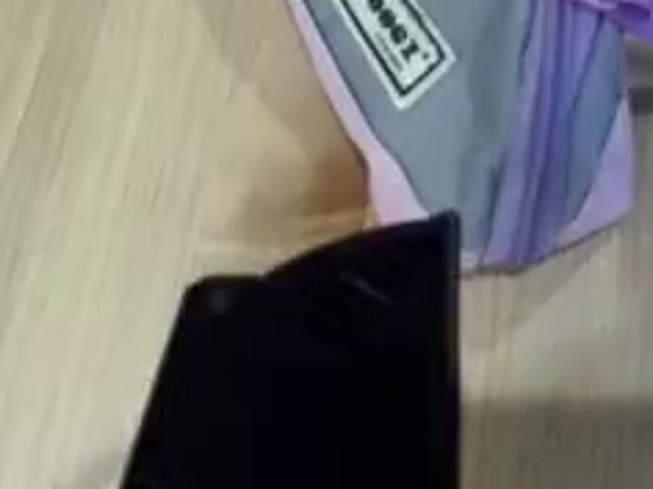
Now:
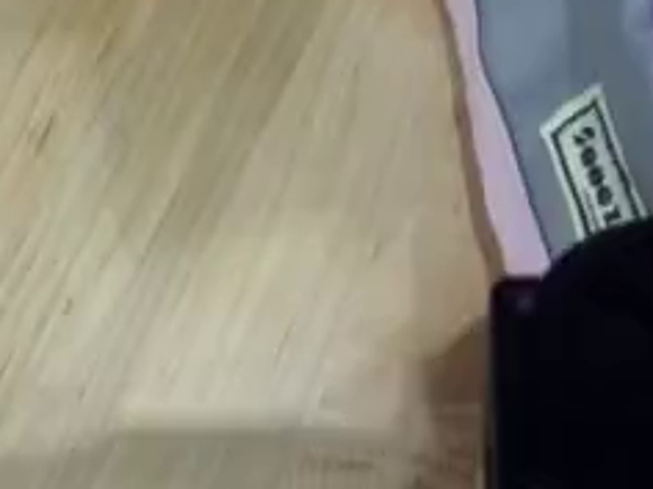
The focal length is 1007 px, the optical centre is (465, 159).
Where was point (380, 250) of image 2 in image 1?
[233, 90]
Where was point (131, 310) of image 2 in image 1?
[13, 188]
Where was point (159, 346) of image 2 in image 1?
[44, 214]
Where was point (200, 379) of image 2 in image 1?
[86, 236]
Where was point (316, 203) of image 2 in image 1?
[168, 60]
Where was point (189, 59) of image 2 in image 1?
out of view
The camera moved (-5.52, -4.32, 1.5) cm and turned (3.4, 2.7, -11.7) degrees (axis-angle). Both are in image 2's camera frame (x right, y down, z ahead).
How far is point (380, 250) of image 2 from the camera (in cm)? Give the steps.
Same point in image 1: (233, 90)
Lens distortion: small
Without the rotation = (233, 90) rotated by (-3.4, -2.7, 11.7) degrees = (197, 98)
Disparity in x = 197 - 380 = -183 px
Pixels from centre = 197 - 465 = -268 px
Depth = (focal length × move right - pixels from centre × move ahead) / disparity = (1007 × (-5.52) - (-268) × 1.5) / (-183) = (-5558.64 - (-402)) / (-183) = -5156.64 / (-183) = 28.2 cm
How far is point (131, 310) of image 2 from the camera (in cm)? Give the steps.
Same point in image 1: (13, 188)
Lens distortion: small
Without the rotation = (13, 188) rotated by (-3.4, -2.7, 11.7) degrees = (-48, 149)
Disparity in x = -48 - 131 = -179 px
Pixels from centre = -48 - 465 = -513 px
Depth = (focal length × move right - pixels from centre × move ahead) / disparity = (1007 × (-5.52) - (-513) × 1.5) / (-179) = (-5558.64 - (-769.5)) / (-179) = -4789.14 / (-179) = 26.8 cm
